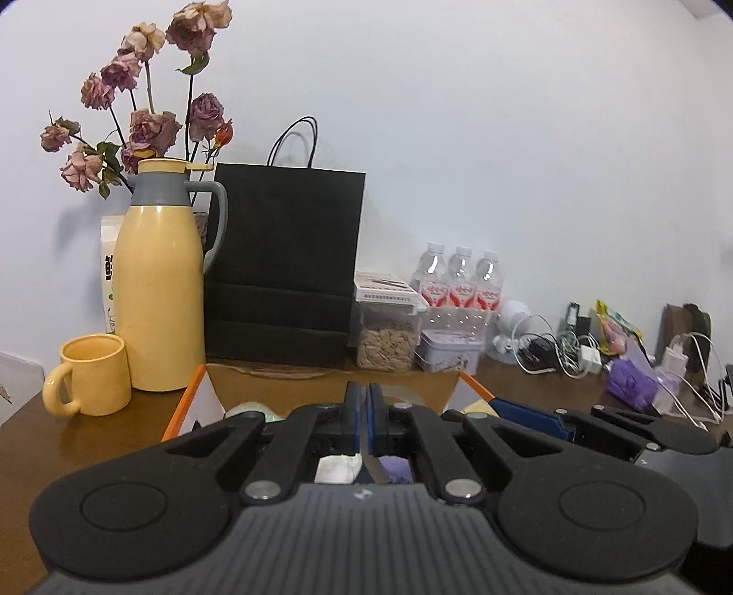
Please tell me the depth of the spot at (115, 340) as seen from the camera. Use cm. 36.4 centimetres.
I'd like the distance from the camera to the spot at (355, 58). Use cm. The depth is 55.8 centimetres.
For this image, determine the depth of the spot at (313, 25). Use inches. The spot at (313, 25) sits about 20.7 inches away.
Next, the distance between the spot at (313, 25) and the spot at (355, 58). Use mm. Around 123 millimetres.
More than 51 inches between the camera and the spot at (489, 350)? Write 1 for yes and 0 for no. 0
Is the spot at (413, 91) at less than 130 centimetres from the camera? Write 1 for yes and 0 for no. 1
